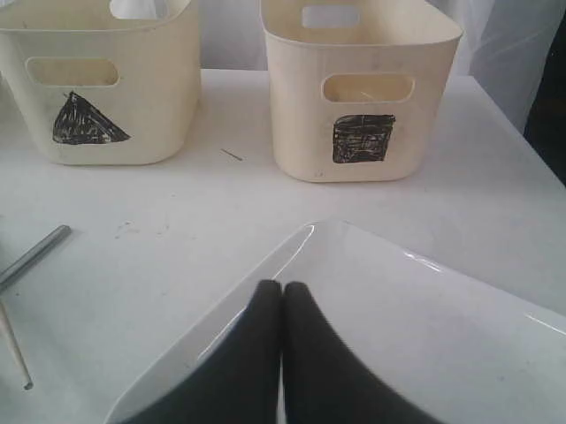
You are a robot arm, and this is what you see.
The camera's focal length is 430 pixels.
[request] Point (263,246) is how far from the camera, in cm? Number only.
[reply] 37.9
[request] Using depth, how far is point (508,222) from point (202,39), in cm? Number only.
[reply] 56.3
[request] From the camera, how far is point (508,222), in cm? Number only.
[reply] 40.8
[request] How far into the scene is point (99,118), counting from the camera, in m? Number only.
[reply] 0.430
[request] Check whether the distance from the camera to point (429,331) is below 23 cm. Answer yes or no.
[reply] No
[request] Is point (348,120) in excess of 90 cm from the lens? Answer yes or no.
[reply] No
